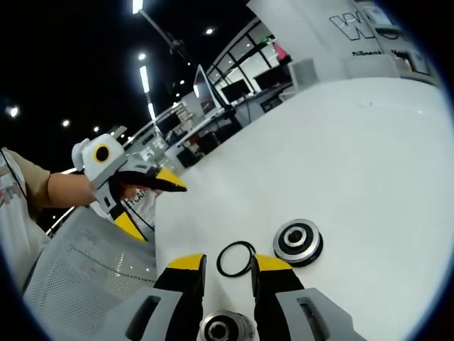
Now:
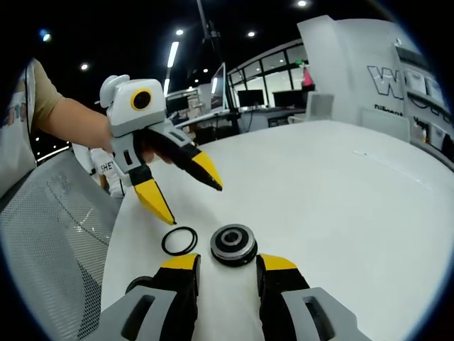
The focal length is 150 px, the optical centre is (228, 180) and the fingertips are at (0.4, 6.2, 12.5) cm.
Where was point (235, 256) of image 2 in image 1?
[304, 257]
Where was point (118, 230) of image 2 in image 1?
[159, 263]
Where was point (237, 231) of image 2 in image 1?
[299, 228]
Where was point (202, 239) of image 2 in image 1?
[260, 248]
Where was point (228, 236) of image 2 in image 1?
[291, 237]
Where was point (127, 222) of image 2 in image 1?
[164, 253]
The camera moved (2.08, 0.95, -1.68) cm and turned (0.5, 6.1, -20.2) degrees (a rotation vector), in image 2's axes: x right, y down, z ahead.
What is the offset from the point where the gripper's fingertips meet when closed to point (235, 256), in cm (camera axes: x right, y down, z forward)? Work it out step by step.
Match in image 1: (304, 257)
Lens distortion: too large to triangulate
Depth by eye ≈ 11.6 cm
Right of the camera ≈ 0.5 cm
Down from the camera ≈ 6.5 cm
Offset = (right, down, depth) − fingertips = (0.5, 6.5, 11.6) − (0.4, 6.2, 12.5) = (0.1, 0.3, -0.9) cm
Between the fingers? yes
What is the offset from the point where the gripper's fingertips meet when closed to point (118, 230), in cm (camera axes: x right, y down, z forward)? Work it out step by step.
Match in image 1: (159, 263)
Lens distortion: too large to triangulate
Depth by eye ≈ 18.8 cm
Right of the camera ≈ -18.3 cm
Down from the camera ≈ 8.2 cm
Offset = (right, down, depth) − fingertips = (-18.3, 8.2, 18.8) − (0.4, 6.2, 12.5) = (-18.7, 2.0, 6.3) cm
Between the fingers? no
